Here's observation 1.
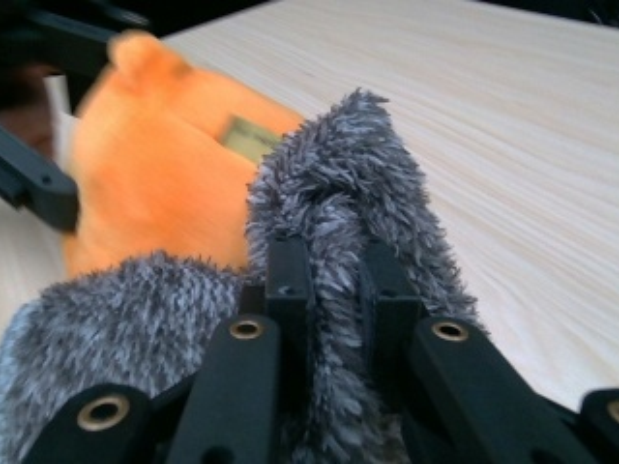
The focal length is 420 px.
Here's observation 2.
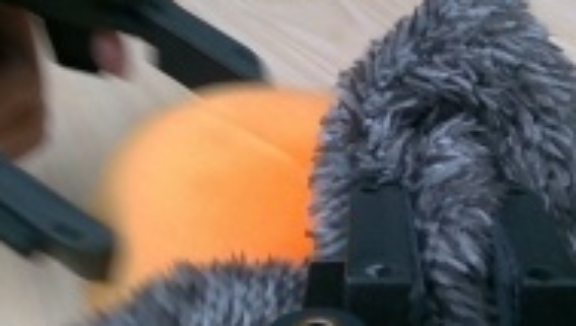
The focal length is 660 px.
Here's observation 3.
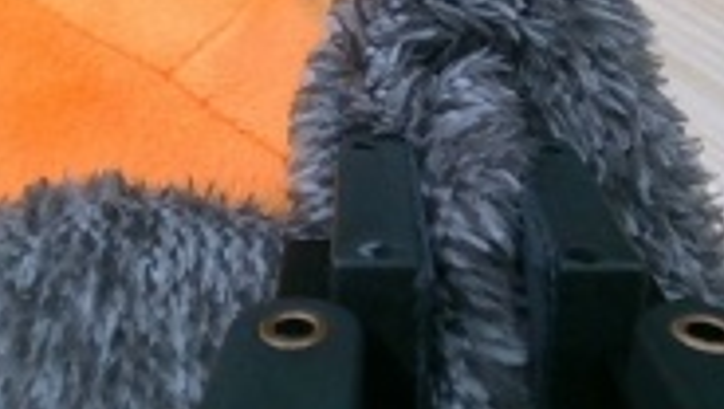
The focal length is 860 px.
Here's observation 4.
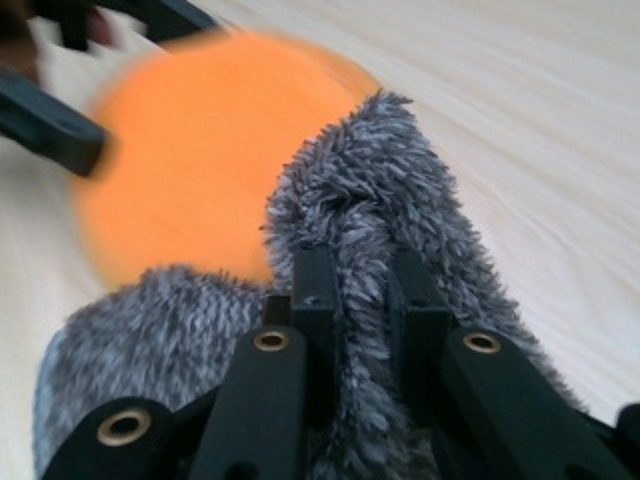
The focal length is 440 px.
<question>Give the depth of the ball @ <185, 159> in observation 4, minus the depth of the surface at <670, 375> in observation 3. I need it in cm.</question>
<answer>6.0 cm</answer>
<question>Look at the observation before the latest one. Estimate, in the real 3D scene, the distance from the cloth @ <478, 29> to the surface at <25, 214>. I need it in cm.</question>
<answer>About 6.2 cm</answer>
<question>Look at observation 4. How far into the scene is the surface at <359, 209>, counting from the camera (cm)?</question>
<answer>About 10.5 cm</answer>
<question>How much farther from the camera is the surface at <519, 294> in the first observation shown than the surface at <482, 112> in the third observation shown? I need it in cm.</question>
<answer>10.6 cm</answer>
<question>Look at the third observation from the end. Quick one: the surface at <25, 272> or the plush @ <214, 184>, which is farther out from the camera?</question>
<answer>The surface at <25, 272></answer>
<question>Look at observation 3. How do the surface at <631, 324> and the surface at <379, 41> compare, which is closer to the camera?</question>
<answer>The surface at <631, 324></answer>
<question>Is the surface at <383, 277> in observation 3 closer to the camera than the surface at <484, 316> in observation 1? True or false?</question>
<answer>True</answer>
